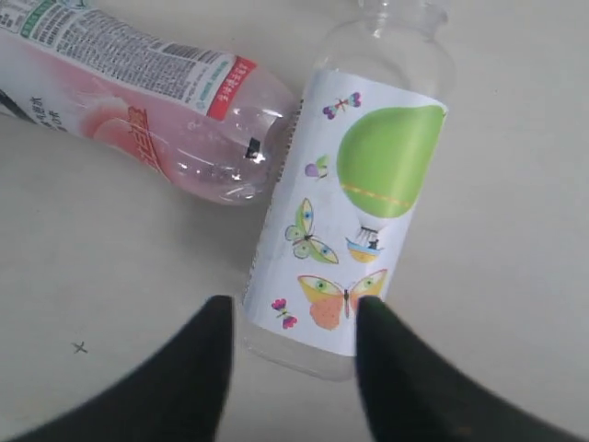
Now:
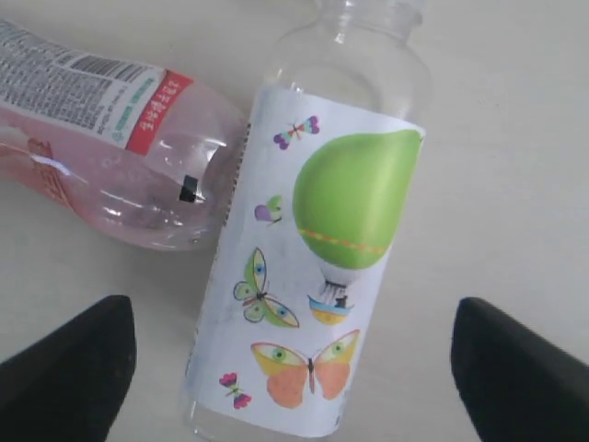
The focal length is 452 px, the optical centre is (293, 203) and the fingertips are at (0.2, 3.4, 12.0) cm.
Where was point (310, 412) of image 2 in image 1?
[345, 334]
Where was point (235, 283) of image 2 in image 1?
[286, 226]
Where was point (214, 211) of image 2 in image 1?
[269, 171]
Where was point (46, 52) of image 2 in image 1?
[142, 39]
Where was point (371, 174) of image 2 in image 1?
[402, 140]
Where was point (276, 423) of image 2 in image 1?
[317, 341]
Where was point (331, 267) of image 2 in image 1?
[366, 215]
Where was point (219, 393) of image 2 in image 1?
[271, 315]
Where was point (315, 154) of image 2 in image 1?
[356, 123]
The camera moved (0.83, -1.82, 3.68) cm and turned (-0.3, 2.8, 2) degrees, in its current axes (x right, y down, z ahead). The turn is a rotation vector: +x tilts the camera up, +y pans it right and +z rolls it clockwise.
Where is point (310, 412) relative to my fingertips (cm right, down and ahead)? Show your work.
In image 1: (345, 334)
Lens distortion: small
With the camera's turn undone = (345, 334) rotated by (0.3, -2.8, -2) degrees = (327, 329)
Shift in y = 329 - 412 = -83 px
Pixels from centre = 329 - 203 = 126 px
Depth = (focal length * move down - pixels from centre * move ahead) / shift = (452 * (-1.82) - 126 * 3.68) / (-83) = (-822.64 - 463.68) / (-83) = -1286.32 / (-83) = 15.5 cm
Right of the camera = (x - centre x) * depth / focal length = (310 - 293) * 15.5 / 452 = 0.6 cm
Down from the camera = (y - centre y) * depth / focal length = (412 - 203) * 15.5 / 452 = 7.2 cm
Offset = (right, down, depth) - fingertips = (0.6, 7.2, 15.5) - (0.2, 3.4, 12.0) = (0.4, 3.8, 3.5) cm
Is that point where the fingertips would close? no
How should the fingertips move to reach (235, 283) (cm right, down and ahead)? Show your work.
In image 1: (286, 226)
Lens distortion: small
With the camera's turn undone = (286, 226) rotated by (0.3, -2.8, -2) degrees = (265, 224)
Shift in y = 224 - 283 = -59 px
Pixels from centre = 224 - 203 = 21 px
Depth = (focal length * move down - pixels from centre * move ahead) / shift = (452 * (-1.82) - 21 * 3.68) / (-59) = (-822.64 - 77.28) / (-59) = -899.92 / (-59) = 15.3 cm
Right of the camera = (x - centre x) * depth / focal length = (235 - 293) * 15.3 / 452 = -2.0 cm
Down from the camera = (y - centre y) * depth / focal length = (283 - 203) * 15.3 / 452 = 2.7 cm
Offset = (right, down, depth) - fingertips = (-2.0, 2.7, 15.3) - (0.2, 3.4, 12.0) = (-2.2, -0.7, 3.3) cm
Is that point where the fingertips would close? no
